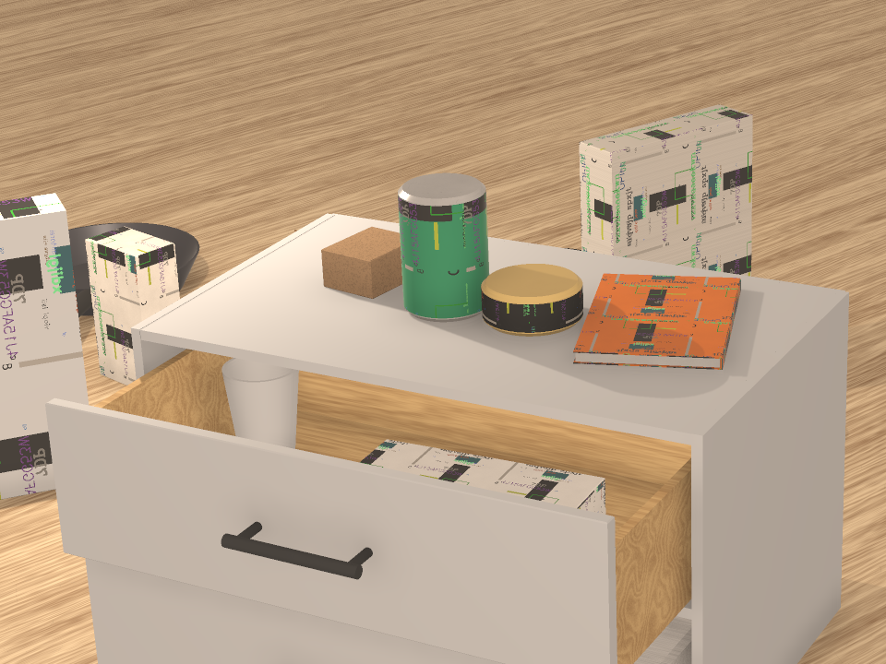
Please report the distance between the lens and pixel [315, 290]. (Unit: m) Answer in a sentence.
Pixel [315, 290] sits about 1.9 meters away.
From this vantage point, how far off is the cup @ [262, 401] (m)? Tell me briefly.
1.9 meters, roughly.
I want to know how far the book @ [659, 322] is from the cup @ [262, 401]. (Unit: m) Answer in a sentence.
The distance is about 0.4 meters.
